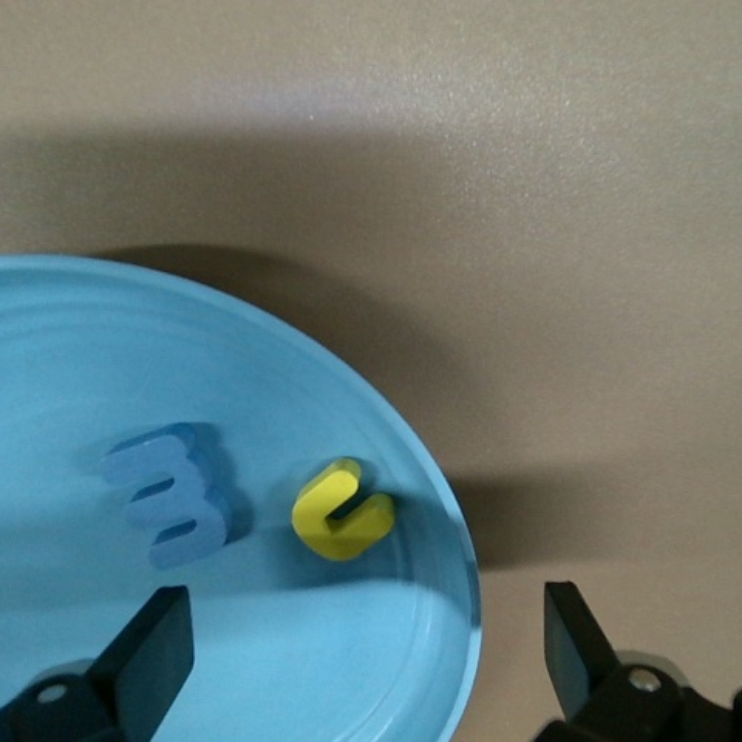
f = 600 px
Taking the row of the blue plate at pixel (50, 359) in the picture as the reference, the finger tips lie below it.
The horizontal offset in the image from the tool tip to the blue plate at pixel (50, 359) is 0.08 metres left.
